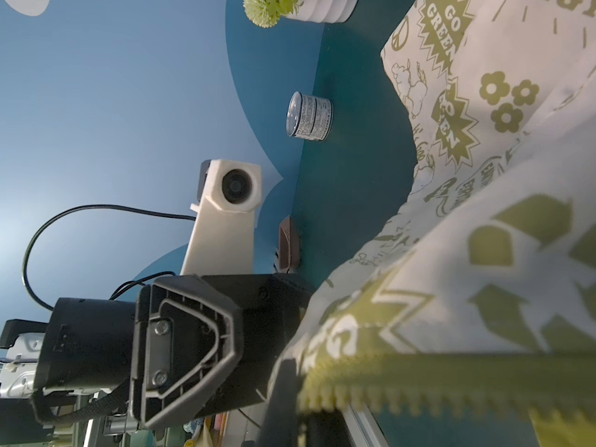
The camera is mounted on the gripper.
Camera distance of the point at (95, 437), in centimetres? About 83 cm.
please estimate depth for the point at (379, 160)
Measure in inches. About 16 in.
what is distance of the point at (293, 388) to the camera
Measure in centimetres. About 8 cm.
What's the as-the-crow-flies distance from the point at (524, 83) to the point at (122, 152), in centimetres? About 69 cm.
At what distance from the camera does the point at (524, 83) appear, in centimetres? About 19 cm.
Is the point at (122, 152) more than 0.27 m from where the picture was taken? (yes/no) Yes.
